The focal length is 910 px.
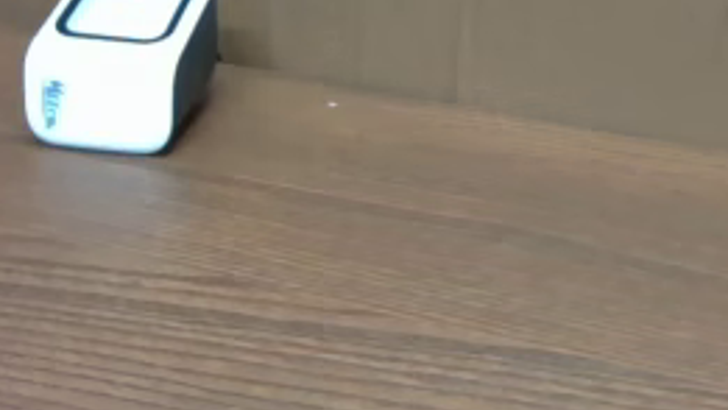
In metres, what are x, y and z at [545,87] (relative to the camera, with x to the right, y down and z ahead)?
(0.130, -0.084, 0.633)

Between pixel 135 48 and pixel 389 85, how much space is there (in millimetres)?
196

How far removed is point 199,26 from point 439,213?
19.7 cm

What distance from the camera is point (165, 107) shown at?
557mm

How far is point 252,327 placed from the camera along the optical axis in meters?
0.428

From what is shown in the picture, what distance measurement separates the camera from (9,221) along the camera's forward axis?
0.506 meters

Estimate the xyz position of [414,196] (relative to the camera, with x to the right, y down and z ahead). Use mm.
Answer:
(31, -6, 540)

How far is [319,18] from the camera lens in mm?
672

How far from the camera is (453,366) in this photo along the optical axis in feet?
1.326

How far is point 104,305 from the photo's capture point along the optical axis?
442 millimetres

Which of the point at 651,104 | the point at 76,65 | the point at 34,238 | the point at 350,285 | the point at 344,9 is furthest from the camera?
the point at 344,9

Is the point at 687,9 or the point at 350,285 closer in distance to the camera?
the point at 350,285

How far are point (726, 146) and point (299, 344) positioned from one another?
35.1 centimetres

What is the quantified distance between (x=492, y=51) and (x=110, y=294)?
1.041ft

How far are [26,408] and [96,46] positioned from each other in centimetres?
24.9

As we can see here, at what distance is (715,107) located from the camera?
593 mm

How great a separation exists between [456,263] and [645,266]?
10.3cm

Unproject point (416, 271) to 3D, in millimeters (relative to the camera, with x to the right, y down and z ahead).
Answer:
(29, 34, 468)

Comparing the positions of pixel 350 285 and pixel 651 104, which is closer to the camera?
pixel 350 285

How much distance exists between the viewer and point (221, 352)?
1.350ft

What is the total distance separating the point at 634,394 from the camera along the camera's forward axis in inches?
15.25

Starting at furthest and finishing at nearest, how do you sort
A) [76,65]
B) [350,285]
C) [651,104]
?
[651,104] > [76,65] > [350,285]

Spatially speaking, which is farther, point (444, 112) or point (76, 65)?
point (444, 112)
